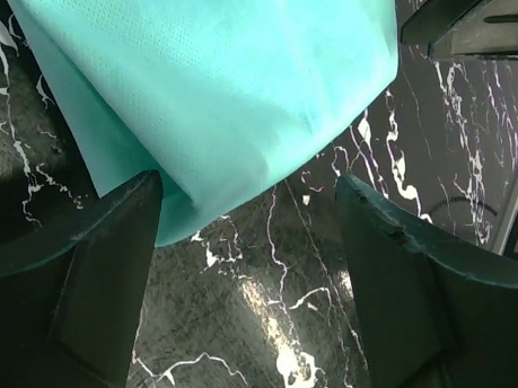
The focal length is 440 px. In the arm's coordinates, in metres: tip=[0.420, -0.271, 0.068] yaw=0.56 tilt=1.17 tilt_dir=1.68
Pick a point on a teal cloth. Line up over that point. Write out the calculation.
Teal cloth: at (201, 0)
Where the gripper would land: (226, 187)
Error right in the image: about -0.001 m
Error up in the image: about 0.074 m
Image right, in the arm's axes = (cos(yaw), sin(yaw)) = (cos(0.56), sin(0.56)) = (0.847, 0.531)
Image up, in the arm's axes = (-sin(yaw), cos(yaw)) = (-0.531, 0.847)
Move = error right * image right + error up * image up = -0.001 * (0.847, 0.531) + 0.074 * (-0.531, 0.847) = (-0.040, 0.062) m
New position = tip + move = (0.420, -0.271) + (-0.040, 0.062) = (0.380, -0.209) m
Length of the move = sqrt((-0.040)^2 + 0.062^2) = 0.074 m
Lined up already (within 0.02 m)? 0.074 >= 0.02, so no
